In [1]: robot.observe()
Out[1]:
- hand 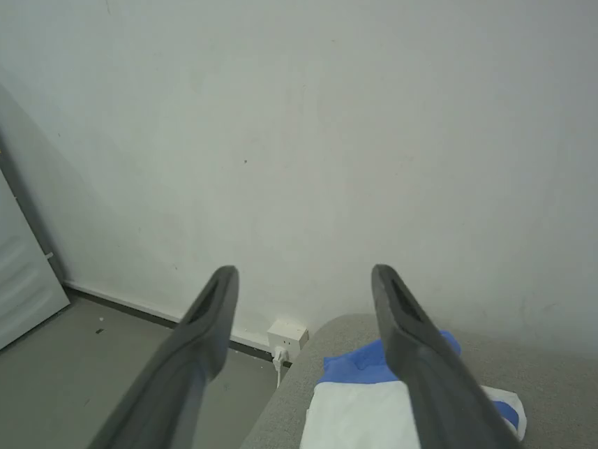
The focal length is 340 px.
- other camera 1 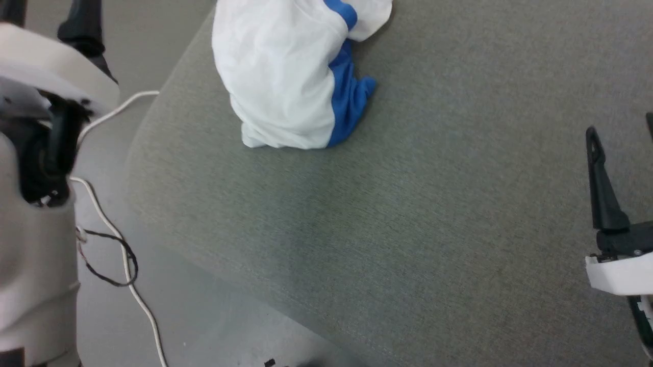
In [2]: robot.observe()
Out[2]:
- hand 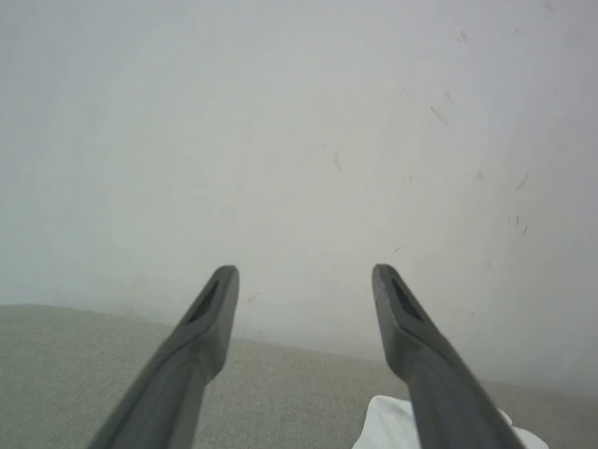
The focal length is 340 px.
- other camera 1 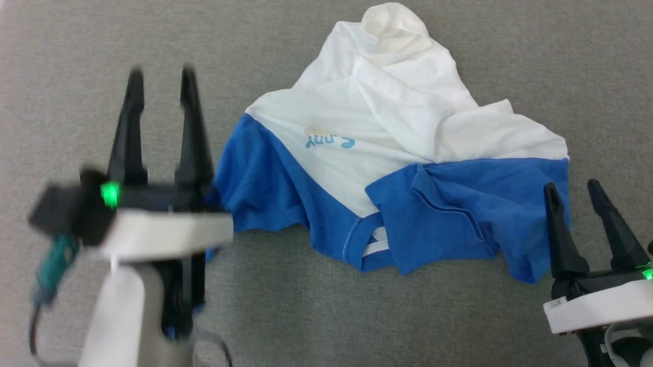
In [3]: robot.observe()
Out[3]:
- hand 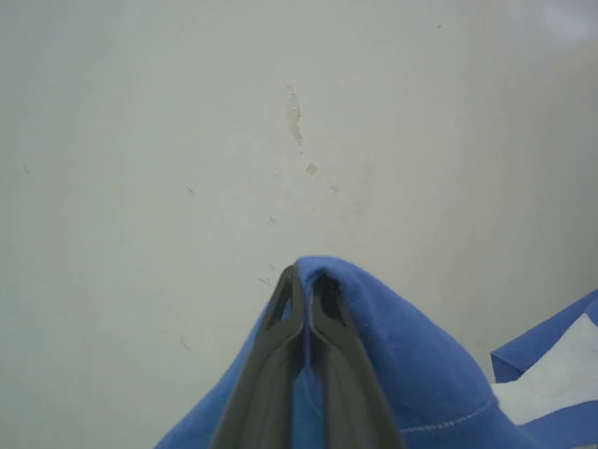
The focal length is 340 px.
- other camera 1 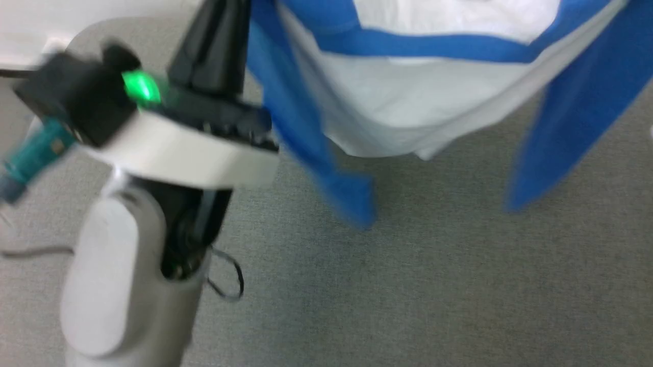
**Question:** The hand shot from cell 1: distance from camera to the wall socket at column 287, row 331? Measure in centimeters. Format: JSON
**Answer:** {"estimate_cm": 84.3}

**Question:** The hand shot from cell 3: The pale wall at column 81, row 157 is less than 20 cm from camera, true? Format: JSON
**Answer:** {"estimate": false}

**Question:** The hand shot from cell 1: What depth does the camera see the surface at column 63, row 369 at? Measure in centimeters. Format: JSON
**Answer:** {"estimate_cm": 106.2}

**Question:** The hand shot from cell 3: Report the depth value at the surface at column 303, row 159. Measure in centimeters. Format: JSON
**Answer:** {"estimate_cm": 52.7}

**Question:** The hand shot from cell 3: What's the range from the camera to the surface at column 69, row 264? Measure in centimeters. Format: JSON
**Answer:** {"estimate_cm": 45.1}

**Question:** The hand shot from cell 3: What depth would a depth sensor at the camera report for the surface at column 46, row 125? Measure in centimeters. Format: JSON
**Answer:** {"estimate_cm": 43.9}

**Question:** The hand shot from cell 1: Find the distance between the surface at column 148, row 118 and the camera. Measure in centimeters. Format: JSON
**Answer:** {"estimate_cm": 73.6}

